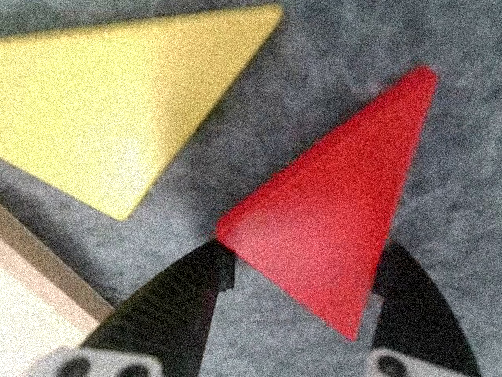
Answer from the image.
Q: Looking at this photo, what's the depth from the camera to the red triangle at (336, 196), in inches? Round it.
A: 4 inches
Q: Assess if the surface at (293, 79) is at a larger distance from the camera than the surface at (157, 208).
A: no
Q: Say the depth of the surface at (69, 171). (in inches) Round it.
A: 4 inches
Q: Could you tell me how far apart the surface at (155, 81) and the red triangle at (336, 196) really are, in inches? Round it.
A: 2 inches
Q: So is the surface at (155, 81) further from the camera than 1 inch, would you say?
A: yes
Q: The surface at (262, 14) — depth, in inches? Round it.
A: 3 inches
